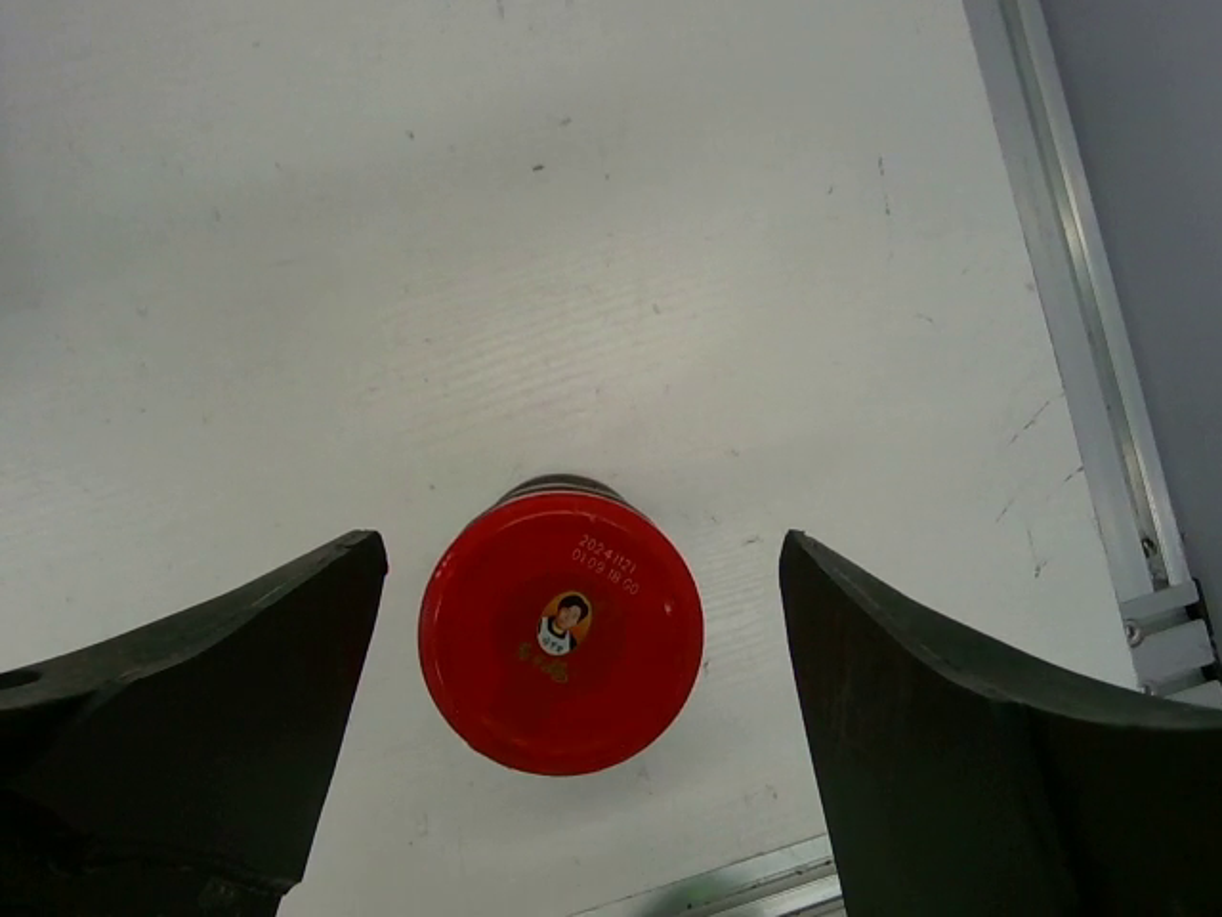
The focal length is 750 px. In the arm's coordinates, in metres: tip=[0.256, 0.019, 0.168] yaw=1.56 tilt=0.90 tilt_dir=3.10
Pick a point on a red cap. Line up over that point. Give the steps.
Red cap: at (562, 621)
Going straight down, the gripper lands at: (579, 544)
Error right in the picture ≈ -0.004 m
Error up in the picture ≈ -0.018 m
Picture right, in the arm's axes = (cos(yaw), sin(yaw)) = (cos(1.56), sin(1.56)) = (0.011, 1.000)
Picture up, in the arm's axes = (-sin(yaw), cos(yaw)) = (-1.000, 0.011)
Move = error right * picture right + error up * picture up = -0.004 * (0.011, 1.000) + (-0.018) * (-1.000, 0.011) = (0.018, -0.004) m
Goal = tip + move = (0.256, 0.019) + (0.018, -0.004) = (0.274, 0.015) m
Length of the move = sqrt(0.018^2 + (-0.004)^2) = 0.018 m
Lined up before the move (within 0.02 m)? 0.018 < 0.02, so yes
